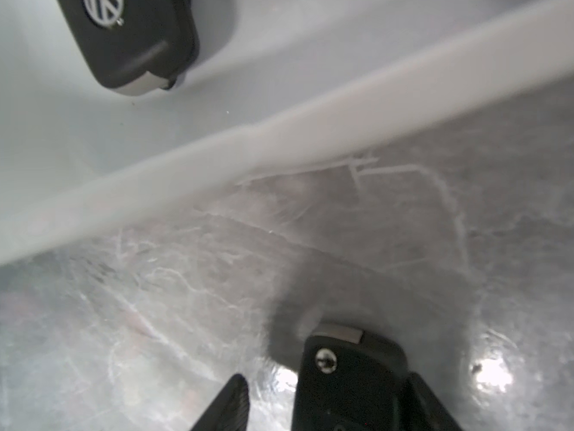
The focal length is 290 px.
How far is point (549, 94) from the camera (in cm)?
7.7
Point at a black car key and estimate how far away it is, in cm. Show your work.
Position in the image: (353, 374)
Edges: (294, 404), (400, 417)
Size in pixels = sqrt((400 - 294)^2 + (417 - 404)^2) = 107 px
Physical size ≈ 2.9 cm
Distance from the camera = focal length * physical size / size in pixels = 290 * 2.9 / 107 = 7.9 cm
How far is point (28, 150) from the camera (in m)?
0.122
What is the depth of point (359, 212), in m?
0.092
